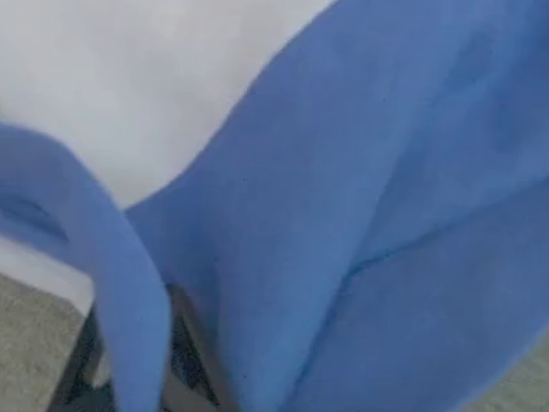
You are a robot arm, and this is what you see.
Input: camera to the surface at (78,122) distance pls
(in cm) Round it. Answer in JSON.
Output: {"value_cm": 13}
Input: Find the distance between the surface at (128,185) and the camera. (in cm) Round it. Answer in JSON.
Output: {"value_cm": 12}
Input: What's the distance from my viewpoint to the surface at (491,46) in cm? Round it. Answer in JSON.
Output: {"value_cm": 12}
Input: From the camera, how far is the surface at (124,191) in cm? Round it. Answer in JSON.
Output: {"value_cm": 12}
